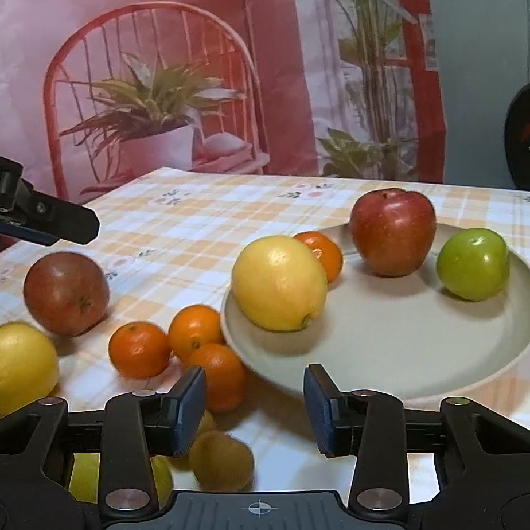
The beige plate @ (400, 337) — depth in mm? 237
The lemon @ (279, 280) — how wide is it in reality in mm? 57
